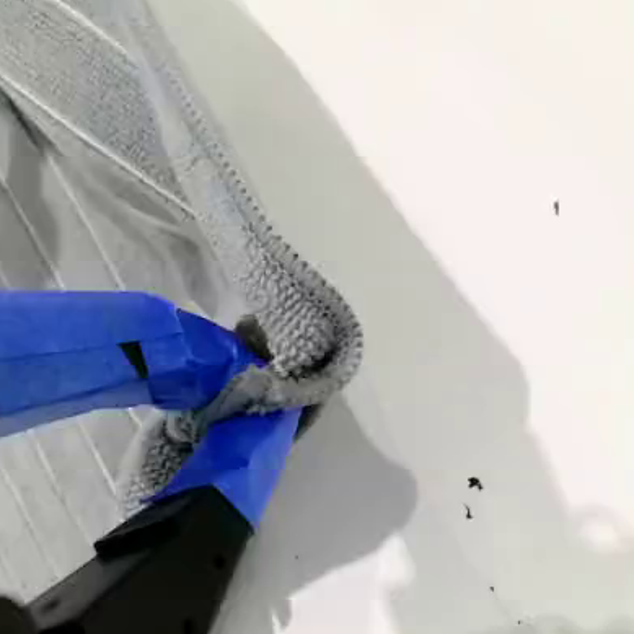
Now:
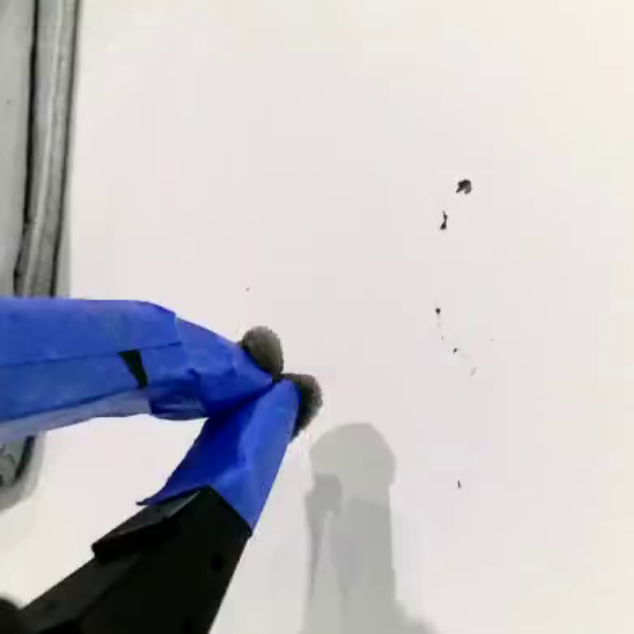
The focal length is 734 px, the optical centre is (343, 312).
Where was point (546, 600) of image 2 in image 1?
out of view
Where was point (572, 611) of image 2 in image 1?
out of view
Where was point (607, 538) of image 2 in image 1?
out of view
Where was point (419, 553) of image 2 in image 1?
out of view
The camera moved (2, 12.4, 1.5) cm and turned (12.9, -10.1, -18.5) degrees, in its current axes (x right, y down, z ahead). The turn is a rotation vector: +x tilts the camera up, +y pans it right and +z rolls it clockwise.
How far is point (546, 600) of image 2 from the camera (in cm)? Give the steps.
Match in image 1: out of view, so can't triangulate
Depth by eye ≈ 12.0 cm
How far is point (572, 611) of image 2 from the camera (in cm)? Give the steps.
Match in image 1: out of view, so can't triangulate
Depth by eye ≈ 11.7 cm
